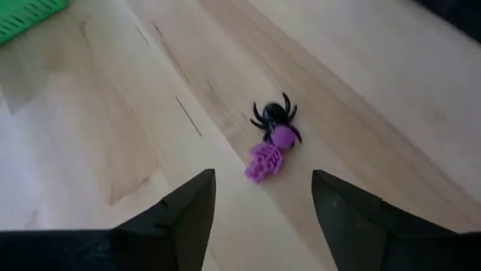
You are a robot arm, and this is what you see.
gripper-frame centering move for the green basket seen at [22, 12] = left 8 inches; up 3 inches
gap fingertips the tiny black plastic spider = 2 inches
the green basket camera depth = 8 inches
